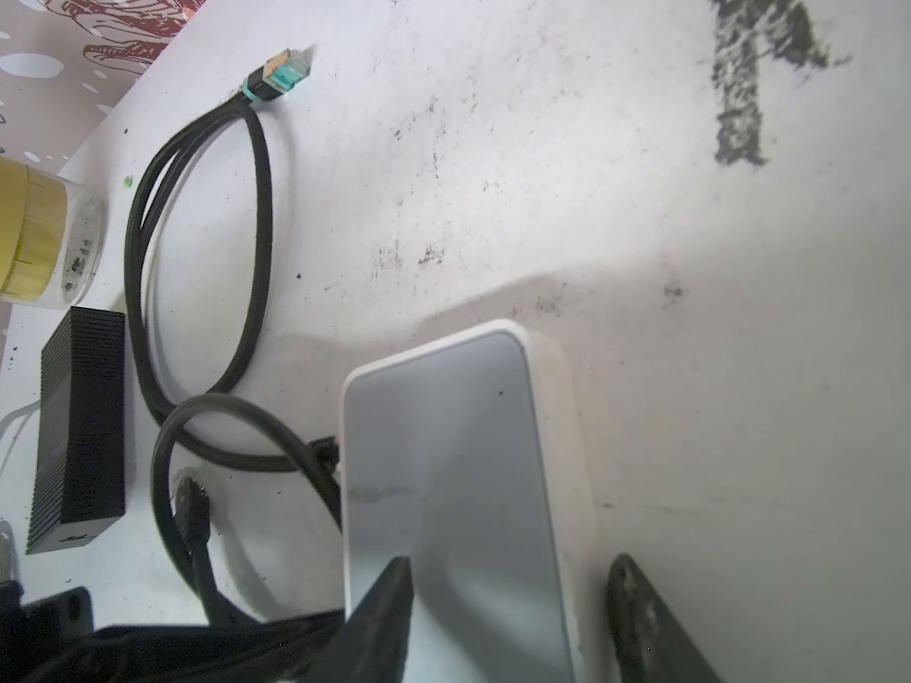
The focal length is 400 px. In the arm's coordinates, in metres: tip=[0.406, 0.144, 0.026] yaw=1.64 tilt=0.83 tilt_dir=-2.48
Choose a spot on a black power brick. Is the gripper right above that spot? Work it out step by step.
Black power brick: pixel (79, 482)
Spot straight below the gripper: (507, 577)
Gap right in the image ≈ -0.298 m
Gap up in the image ≈ 0.006 m
Image right, in the arm's axes = (cos(yaw), sin(yaw)) = (cos(1.64), sin(1.64)) = (-0.069, 0.998)
Image up, in the arm's axes = (-sin(yaw), cos(yaw)) = (-0.998, -0.069)
Move = gap right × image right + gap up × image up = -0.298 × (-0.069, 0.998) + 0.006 × (-0.998, -0.069) = (0.015, -0.298) m
New position = tip + move = (0.406, 0.144) + (0.015, -0.298) = (0.421, -0.154) m
Distance to move = √(0.015² + (-0.298)²) = 0.298 m
Lined up (within 0.02 m)? 0.298 ≥ 0.02, so no
